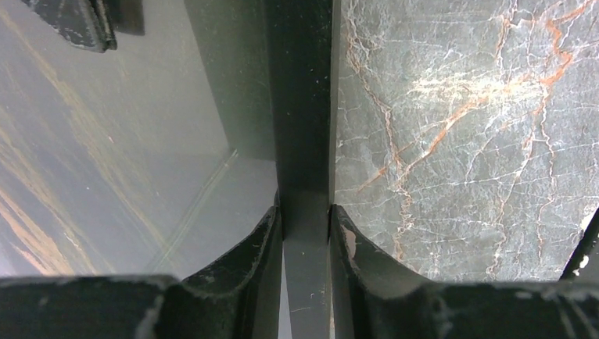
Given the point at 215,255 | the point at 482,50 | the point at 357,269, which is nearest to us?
the point at 357,269

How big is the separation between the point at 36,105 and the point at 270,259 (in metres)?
0.159

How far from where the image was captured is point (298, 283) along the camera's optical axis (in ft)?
0.500

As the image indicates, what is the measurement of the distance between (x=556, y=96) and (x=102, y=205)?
244 millimetres

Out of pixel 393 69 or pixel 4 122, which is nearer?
pixel 393 69

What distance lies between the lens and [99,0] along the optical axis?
0.108 meters

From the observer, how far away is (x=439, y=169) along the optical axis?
6.45 inches

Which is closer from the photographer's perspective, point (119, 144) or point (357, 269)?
point (357, 269)

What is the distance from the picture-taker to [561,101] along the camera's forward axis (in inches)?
5.38

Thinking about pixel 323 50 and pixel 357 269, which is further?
pixel 323 50

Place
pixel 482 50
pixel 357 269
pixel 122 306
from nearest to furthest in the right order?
1. pixel 122 306
2. pixel 357 269
3. pixel 482 50

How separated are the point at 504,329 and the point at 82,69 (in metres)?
0.187

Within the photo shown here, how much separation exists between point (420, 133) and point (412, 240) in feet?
0.226

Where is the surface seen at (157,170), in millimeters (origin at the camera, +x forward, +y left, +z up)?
(188, 78, -1)

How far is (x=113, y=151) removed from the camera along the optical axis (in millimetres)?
184

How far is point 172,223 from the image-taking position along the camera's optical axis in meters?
0.211

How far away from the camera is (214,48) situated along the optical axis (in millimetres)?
146

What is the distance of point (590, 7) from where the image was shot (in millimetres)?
118

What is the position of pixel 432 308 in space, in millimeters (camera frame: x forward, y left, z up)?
(35, -14, -15)

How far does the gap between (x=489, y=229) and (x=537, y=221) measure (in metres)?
0.023

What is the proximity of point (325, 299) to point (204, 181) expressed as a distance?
9.1 centimetres

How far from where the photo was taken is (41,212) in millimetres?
221

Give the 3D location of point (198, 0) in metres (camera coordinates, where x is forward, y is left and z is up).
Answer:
(0.136, 0.040, 0.068)
